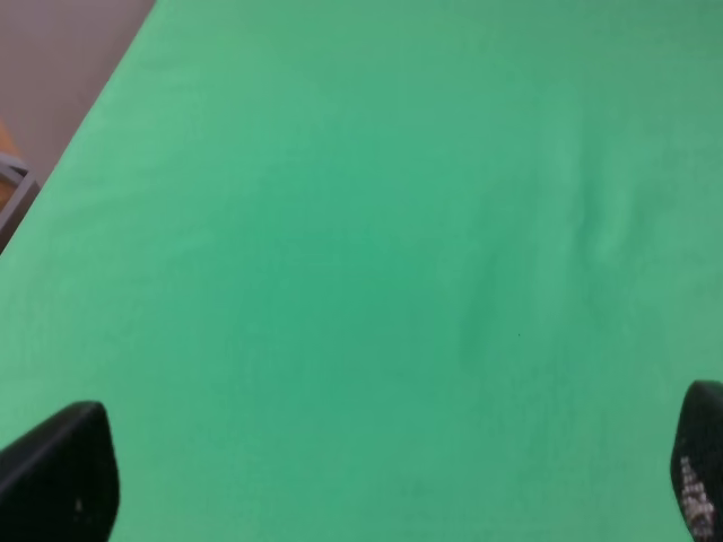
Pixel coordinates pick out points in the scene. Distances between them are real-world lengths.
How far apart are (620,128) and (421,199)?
0.451 feet

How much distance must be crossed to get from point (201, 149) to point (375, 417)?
0.679 feet

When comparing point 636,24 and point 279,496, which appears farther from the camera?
point 636,24

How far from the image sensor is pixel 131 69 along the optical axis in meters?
0.475

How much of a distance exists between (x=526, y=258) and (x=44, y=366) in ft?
0.919

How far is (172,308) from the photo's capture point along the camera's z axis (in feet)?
1.305

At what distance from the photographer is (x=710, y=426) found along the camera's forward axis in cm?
9.9

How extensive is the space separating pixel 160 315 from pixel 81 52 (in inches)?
11.76

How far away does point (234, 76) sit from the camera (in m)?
0.469

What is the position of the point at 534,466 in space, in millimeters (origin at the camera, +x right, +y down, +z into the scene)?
(89, 101, 351)

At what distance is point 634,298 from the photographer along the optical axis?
15.33 inches

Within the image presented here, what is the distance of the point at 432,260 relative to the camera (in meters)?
0.404

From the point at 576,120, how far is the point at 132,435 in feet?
1.075

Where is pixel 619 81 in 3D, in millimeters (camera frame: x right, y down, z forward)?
(171, -123, 458)

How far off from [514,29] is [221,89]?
206mm

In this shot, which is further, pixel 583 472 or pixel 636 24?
pixel 636 24

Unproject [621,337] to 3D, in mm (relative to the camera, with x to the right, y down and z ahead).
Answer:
(143, 38, 379)

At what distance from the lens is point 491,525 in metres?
0.339

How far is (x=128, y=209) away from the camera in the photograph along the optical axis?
0.428 m

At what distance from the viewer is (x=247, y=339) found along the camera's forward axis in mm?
388
